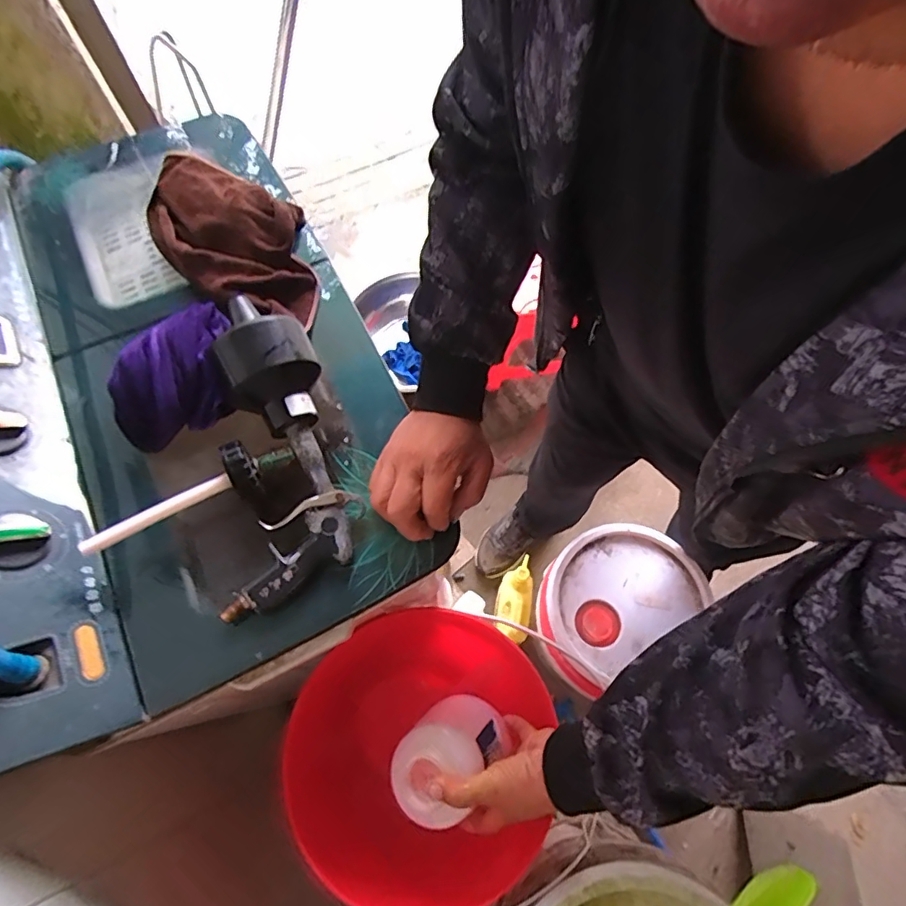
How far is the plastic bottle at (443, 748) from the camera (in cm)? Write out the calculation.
Opposite edges: (485, 701), (410, 821)
Physical size ≈ 15.7 cm
Apparent size = sqrt((485 - 410)^2 + (821 - 701)^2) = 142 px
Focal length ≈ 530 px
Distance from the camera = focal length * physical size / apparent size = 530 * 15.7 / 142 = 58.6 cm
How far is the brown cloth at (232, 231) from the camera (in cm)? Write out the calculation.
Opposite edges: (146, 209), (319, 295)
Physical size ≈ 23.4 cm
Apparent size = sqrt((319 - 146)^2 + (295 - 209)^2) = 193 px
Distance from the camera = focal length * physical size / apparent size = 530 * 23.4 / 193 = 64.3 cm
